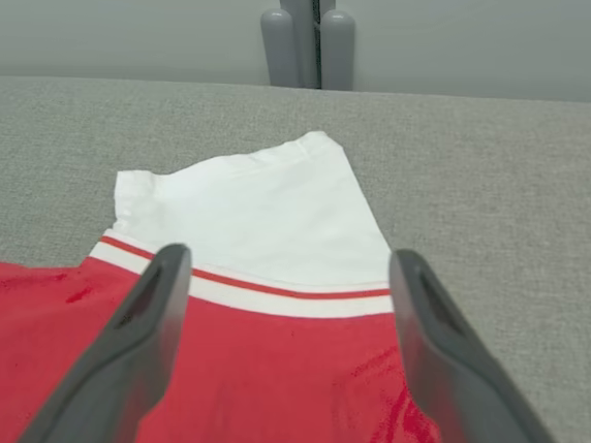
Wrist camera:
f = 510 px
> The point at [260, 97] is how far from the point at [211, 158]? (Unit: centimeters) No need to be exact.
Roughly 8 centimeters.
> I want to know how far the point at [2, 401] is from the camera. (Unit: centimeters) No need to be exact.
Roughly 22 centimeters.
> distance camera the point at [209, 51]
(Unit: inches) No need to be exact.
Roughly 26 inches.
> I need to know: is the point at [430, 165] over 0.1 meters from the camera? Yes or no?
Yes.
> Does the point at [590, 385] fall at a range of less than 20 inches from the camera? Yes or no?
Yes.
